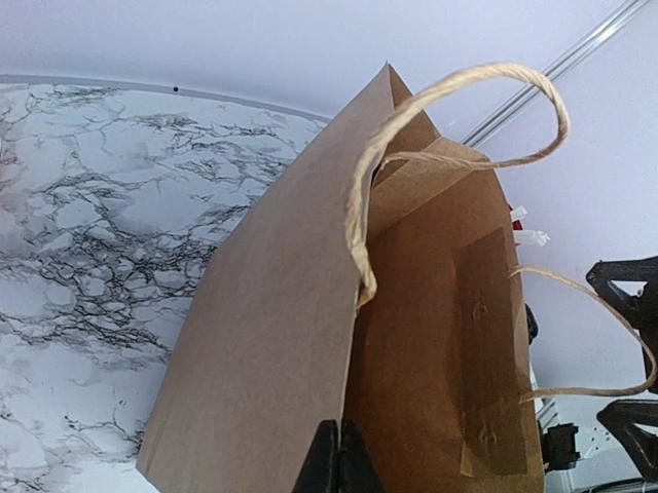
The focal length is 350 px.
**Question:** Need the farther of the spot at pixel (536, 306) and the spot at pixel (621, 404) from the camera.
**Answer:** the spot at pixel (536, 306)

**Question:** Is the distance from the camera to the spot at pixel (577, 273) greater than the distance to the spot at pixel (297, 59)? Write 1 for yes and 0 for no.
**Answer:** 1

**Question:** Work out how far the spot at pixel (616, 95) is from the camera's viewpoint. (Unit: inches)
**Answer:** about 22.2 inches

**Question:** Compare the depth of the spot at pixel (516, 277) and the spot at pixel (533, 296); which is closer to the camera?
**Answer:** the spot at pixel (516, 277)

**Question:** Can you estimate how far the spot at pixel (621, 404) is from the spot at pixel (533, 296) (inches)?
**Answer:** about 29.9 inches

